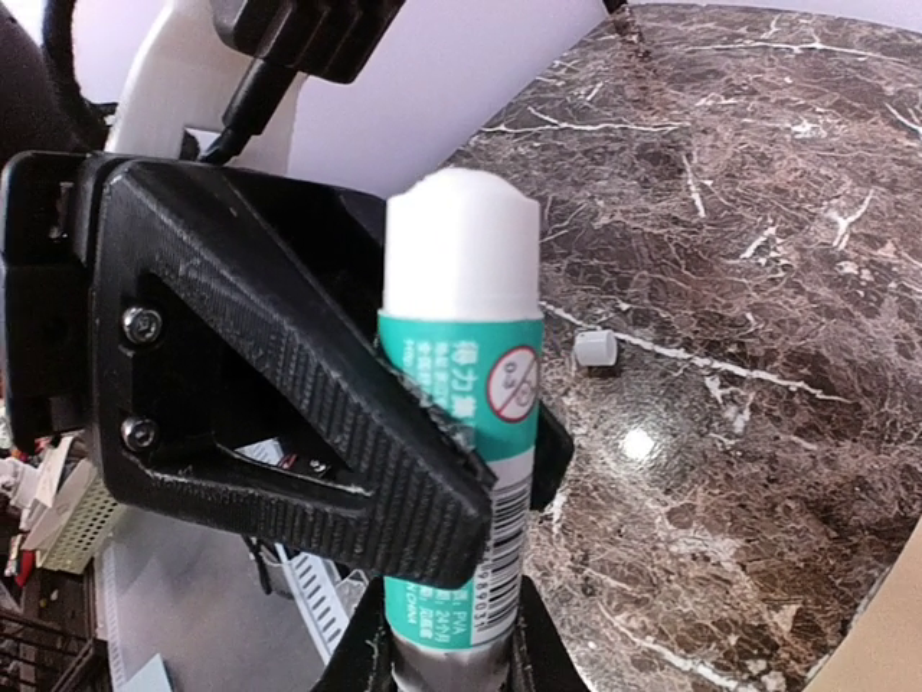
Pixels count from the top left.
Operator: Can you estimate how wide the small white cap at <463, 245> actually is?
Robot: roughly 20 mm
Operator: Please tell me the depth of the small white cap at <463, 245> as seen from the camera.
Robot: The camera is 59 mm from the small white cap at <463, 245>.
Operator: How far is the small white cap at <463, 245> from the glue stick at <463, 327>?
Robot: I'd say 10 mm.
